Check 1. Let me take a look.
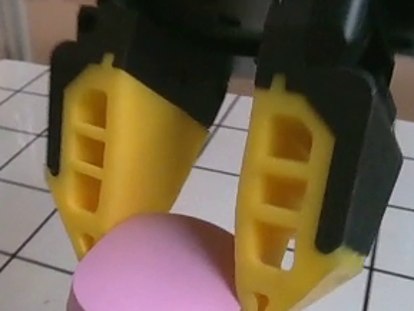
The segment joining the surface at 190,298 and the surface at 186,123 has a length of 6.5 cm.
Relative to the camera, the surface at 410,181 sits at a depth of 62.0 cm.
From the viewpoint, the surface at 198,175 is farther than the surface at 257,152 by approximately 48.9 cm.
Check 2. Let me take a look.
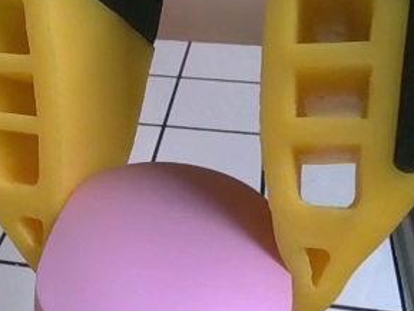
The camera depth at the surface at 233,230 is 9.8 cm.
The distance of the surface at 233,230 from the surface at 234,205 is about 0.7 cm.
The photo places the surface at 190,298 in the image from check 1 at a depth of 13.0 cm.
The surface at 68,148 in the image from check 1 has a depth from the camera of 15.5 cm.
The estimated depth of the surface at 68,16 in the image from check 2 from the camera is 9.9 cm.
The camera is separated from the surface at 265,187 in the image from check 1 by 13.3 cm.
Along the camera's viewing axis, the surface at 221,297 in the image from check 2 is 8.5 cm out.
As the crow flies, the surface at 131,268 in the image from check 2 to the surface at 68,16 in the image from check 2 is 4.6 cm.
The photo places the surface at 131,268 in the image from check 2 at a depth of 8.7 cm.
